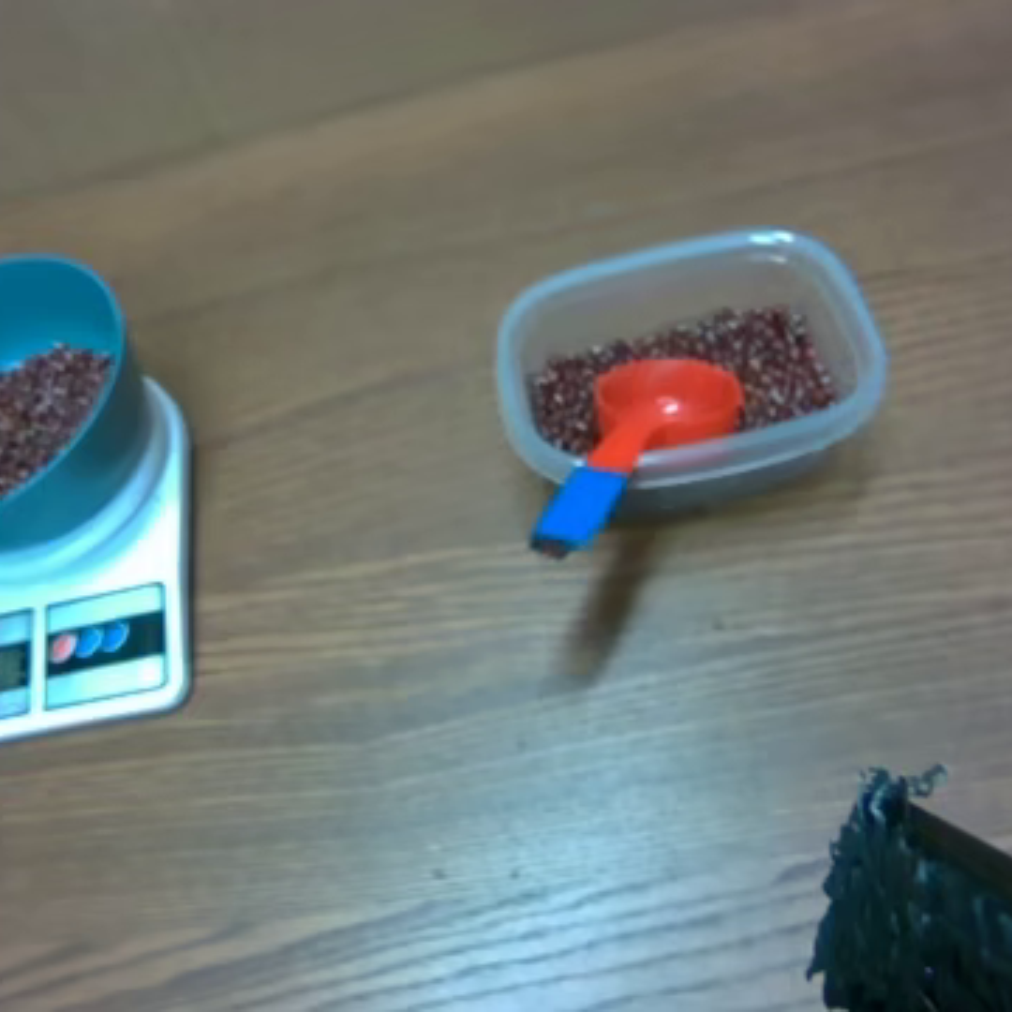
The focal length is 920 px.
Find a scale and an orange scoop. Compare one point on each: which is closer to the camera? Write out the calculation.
Scale: pixel (49, 631), depth: about 46.4 cm
Orange scoop: pixel (667, 397), depth: about 41.8 cm
Compare the depths: 41.8 < 46.4
Closer: orange scoop
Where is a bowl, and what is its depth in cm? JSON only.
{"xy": [23, 305], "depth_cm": 50.4}
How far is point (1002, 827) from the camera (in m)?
0.343
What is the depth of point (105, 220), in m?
0.660
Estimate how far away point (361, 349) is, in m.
0.539
